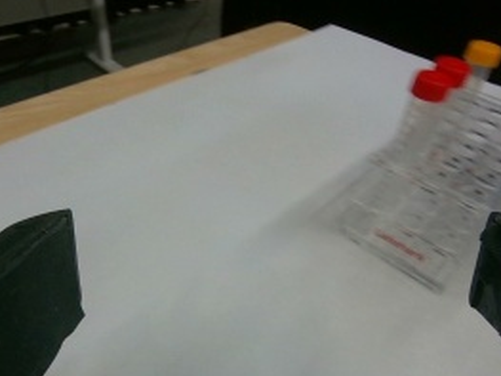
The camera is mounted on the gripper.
### Ignore everything else; how wide is the cap @ <431, 88> in mm? Number only.
18

### Compute the depth of the cap @ <431, 88> in camera coordinates. Give it in mm. Number only.
226

